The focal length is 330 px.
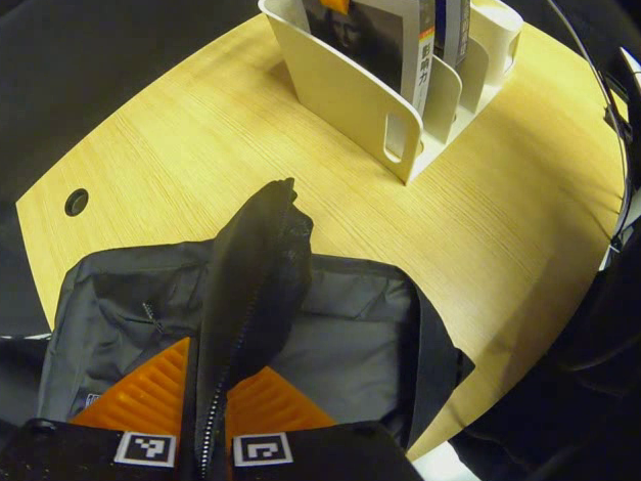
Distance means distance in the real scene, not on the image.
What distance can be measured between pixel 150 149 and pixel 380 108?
0.369 m

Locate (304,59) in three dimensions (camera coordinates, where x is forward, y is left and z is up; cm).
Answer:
(33.1, 0.0, 23.4)

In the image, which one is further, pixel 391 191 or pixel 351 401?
pixel 391 191

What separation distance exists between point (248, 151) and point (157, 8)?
1.087 ft

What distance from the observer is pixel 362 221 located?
38.8 cm

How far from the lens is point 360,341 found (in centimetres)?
31.7

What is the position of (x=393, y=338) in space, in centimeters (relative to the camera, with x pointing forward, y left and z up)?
(32.4, -8.2, -11.1)

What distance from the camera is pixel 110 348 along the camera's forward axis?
11.38 inches

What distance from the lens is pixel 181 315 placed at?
0.318 m

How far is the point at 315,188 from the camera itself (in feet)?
1.334

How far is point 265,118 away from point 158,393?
0.451 metres

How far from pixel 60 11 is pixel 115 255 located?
0.420 meters

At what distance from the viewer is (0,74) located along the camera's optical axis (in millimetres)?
241

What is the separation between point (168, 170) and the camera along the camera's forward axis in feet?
1.440

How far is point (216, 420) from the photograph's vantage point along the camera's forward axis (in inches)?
3.21

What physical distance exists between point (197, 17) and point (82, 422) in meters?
0.659

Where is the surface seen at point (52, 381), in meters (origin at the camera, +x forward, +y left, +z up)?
(0.244, 0.276, -0.195)

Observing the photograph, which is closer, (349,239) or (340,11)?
(340,11)

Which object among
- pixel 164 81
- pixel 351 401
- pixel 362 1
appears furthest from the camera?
pixel 164 81

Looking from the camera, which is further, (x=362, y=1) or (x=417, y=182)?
(x=417, y=182)

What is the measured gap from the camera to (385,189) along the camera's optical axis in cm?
40.0

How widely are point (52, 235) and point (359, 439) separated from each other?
1.929 feet

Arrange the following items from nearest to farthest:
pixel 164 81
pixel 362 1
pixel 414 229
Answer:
pixel 362 1, pixel 414 229, pixel 164 81
